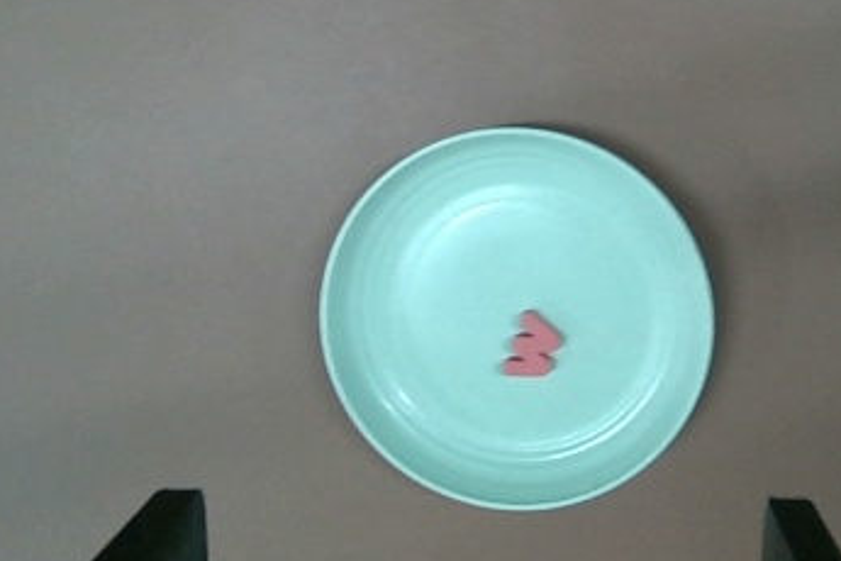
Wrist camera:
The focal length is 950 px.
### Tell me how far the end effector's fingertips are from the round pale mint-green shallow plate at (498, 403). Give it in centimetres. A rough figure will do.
35

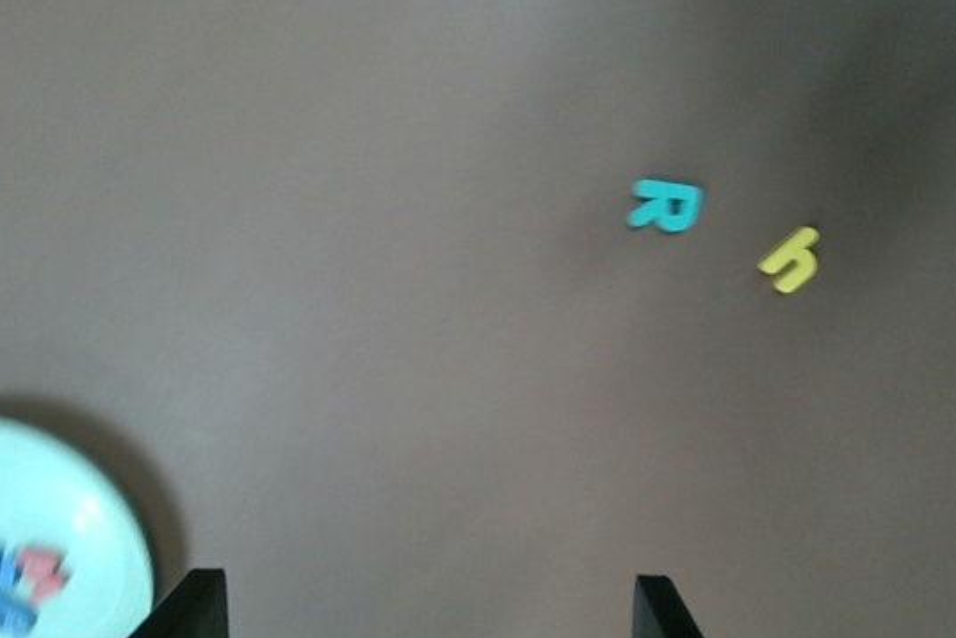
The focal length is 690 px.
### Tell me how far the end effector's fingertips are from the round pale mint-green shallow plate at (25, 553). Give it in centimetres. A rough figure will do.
39

